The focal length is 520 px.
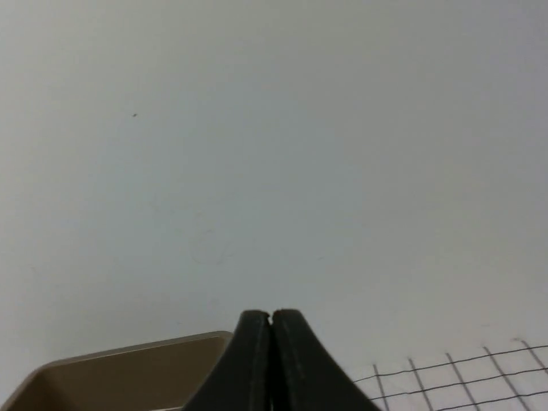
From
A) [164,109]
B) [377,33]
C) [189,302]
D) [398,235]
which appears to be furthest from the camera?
[189,302]

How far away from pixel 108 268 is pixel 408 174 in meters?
0.40

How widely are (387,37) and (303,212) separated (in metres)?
0.22

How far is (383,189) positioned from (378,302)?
6.04 inches

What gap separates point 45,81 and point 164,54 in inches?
5.66

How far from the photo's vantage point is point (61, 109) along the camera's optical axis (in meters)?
0.60

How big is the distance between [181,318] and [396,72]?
416 millimetres

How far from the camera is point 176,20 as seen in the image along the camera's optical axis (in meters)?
0.56

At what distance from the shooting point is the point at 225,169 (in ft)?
2.04

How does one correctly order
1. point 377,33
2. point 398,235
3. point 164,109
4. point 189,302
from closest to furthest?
point 377,33, point 164,109, point 398,235, point 189,302

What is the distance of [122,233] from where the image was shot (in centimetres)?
65.7

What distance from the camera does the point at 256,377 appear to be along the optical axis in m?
0.09

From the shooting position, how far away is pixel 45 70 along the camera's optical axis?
58.5 cm

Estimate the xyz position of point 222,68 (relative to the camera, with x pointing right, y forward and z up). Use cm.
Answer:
(-5.7, 57.8, 15.2)

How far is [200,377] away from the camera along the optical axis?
706mm

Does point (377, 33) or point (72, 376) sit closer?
point (377, 33)

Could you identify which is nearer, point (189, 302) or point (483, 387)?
point (483, 387)

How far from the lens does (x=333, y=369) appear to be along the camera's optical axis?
8.9 centimetres

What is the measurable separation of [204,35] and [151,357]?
0.43 meters

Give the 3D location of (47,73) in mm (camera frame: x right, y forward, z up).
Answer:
(-258, 586, 151)

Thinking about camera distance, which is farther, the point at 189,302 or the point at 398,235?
the point at 189,302

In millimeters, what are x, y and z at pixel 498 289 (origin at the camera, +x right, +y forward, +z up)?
(280, 660, -105)

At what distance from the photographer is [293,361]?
0.09m
